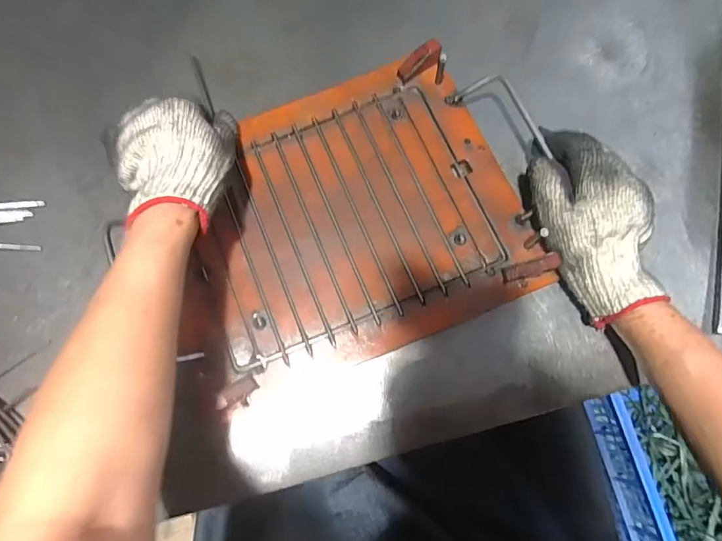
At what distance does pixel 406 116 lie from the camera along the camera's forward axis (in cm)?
41.2

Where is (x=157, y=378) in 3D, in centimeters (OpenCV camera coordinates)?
(-11.6, 6.1, 24.8)

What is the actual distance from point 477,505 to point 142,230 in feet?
1.265

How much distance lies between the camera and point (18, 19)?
0.453 m

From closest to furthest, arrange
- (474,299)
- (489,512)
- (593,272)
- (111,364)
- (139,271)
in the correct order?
(111,364) → (139,271) → (593,272) → (474,299) → (489,512)

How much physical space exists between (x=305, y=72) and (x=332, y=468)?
0.384 meters

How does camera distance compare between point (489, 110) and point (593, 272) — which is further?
point (489, 110)

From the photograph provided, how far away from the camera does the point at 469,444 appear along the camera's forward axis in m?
0.453

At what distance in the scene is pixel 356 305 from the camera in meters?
0.368

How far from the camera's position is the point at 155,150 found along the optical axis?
31.9cm

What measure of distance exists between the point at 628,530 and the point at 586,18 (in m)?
0.823

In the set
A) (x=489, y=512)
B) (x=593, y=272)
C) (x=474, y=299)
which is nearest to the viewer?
(x=593, y=272)

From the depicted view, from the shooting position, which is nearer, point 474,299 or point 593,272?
point 593,272

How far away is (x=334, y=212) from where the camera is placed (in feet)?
1.275

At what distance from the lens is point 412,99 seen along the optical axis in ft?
1.357

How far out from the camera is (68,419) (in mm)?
209

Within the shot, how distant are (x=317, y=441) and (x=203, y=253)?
185mm

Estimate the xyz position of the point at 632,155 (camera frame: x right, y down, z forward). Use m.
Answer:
(0.249, -0.106, 0.414)

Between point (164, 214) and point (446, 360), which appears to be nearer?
point (164, 214)

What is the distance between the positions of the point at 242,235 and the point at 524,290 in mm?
245

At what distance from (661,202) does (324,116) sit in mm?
312

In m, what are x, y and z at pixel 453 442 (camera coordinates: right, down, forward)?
(0.094, 0.177, 0.457)

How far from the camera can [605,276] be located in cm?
33.3
